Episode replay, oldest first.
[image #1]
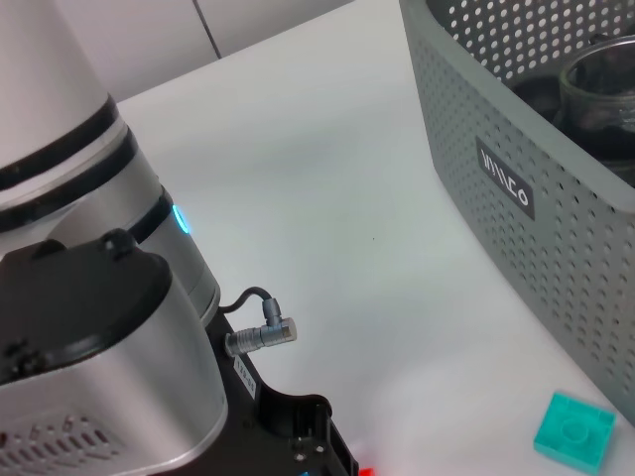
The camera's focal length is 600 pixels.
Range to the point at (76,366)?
Its depth is about 13.4 cm.
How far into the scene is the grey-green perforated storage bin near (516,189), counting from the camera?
I'd estimate 29.9 cm.
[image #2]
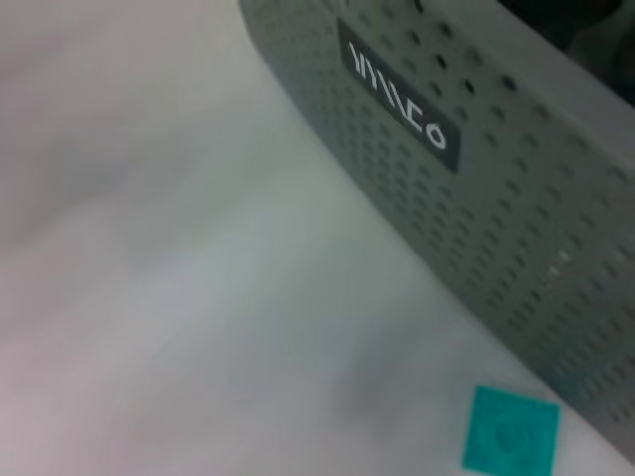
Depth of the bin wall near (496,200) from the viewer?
I'd estimate 16.6 cm.
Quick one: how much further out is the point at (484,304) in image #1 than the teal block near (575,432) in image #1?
Approximately 7.8 cm.
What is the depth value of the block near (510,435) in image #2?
It's about 22.4 cm away.
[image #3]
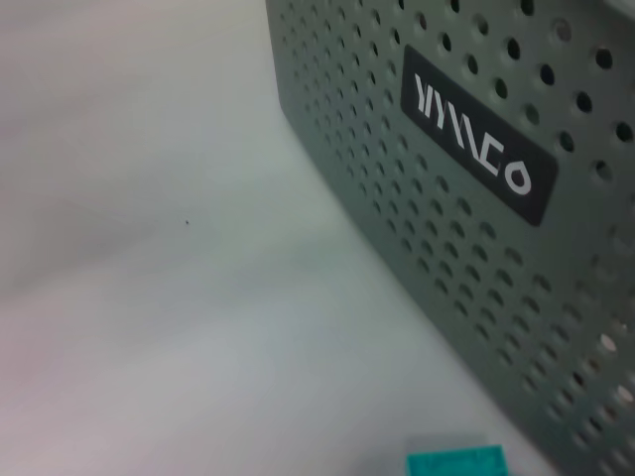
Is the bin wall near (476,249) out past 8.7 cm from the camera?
yes
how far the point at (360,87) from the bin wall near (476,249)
Best guess: 6.6 cm.
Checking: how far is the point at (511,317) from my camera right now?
17.2 cm.
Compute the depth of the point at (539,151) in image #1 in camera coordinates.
It's about 25.8 cm away.
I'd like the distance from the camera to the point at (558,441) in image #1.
Its depth is about 30.4 cm.
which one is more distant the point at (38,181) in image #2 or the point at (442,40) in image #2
I think the point at (38,181) in image #2.
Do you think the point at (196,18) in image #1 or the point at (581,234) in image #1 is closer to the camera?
I'd say the point at (581,234) in image #1.
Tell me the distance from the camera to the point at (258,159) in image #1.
55.8 cm.
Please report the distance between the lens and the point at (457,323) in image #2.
Depth: 25.3 cm.
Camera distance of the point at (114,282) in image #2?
27.8 cm or so.
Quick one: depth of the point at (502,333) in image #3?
18.0 cm or so.
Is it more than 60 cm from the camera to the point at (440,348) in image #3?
no
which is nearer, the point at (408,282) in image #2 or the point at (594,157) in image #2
Looks like the point at (594,157) in image #2.
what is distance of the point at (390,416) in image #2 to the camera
24.1 cm, roughly.
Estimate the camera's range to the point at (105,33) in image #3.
I'd estimate 35.7 cm.
